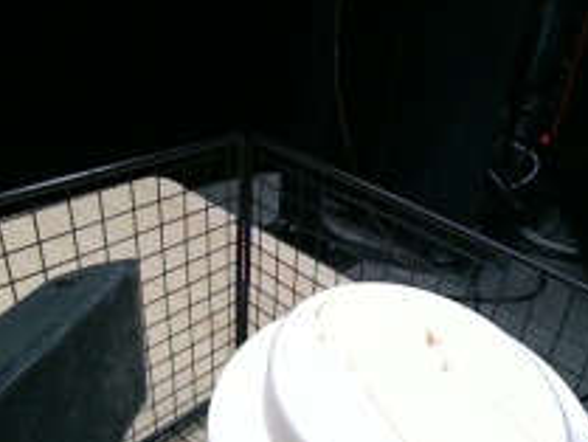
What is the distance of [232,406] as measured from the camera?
0.429 feet

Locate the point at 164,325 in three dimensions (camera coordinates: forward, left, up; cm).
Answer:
(42.2, 8.5, -7.0)

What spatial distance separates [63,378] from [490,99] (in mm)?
1483

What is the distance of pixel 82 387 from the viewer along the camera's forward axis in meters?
0.075

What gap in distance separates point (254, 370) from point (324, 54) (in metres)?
1.421

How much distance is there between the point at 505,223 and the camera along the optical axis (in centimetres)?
170.1

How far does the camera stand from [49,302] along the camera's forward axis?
0.077m

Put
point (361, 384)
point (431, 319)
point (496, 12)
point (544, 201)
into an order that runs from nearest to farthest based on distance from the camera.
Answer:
point (361, 384) < point (431, 319) < point (496, 12) < point (544, 201)

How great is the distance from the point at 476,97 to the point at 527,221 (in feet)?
1.829

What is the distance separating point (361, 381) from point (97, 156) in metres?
1.208

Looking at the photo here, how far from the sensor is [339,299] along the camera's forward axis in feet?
0.503

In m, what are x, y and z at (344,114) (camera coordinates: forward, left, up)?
(1.591, -0.135, 0.277)

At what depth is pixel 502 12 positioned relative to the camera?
1.344 metres

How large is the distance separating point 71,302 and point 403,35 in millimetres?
1530

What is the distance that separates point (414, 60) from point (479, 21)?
0.631ft

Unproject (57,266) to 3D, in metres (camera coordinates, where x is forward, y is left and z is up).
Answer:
(0.455, 0.166, -0.032)

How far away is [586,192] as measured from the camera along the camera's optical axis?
5.247 ft

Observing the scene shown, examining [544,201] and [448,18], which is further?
[544,201]

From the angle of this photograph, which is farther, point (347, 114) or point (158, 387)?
point (347, 114)

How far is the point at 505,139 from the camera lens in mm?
1663

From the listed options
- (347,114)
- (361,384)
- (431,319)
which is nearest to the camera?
(361,384)

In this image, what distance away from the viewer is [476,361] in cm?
13.4

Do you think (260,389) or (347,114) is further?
(347,114)
